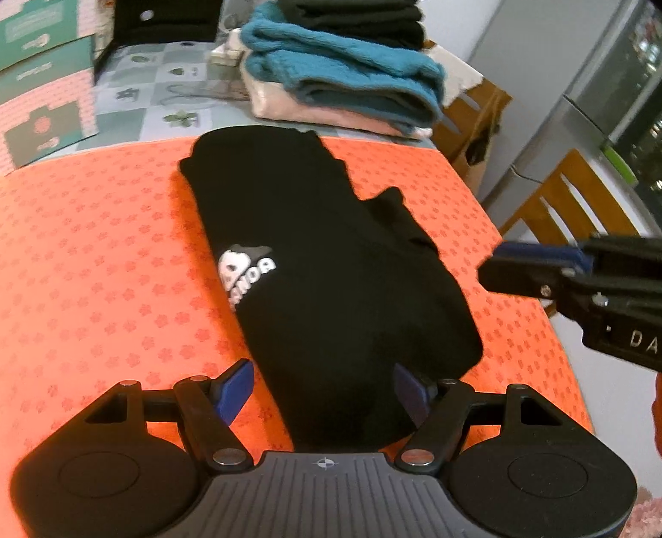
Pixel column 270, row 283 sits 21.2 centimetres from the camera.
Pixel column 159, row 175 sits 31.6 centimetres from the camera.
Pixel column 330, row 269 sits 22.7 centimetres from the camera.
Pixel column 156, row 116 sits 38.3 centimetres from the camera.
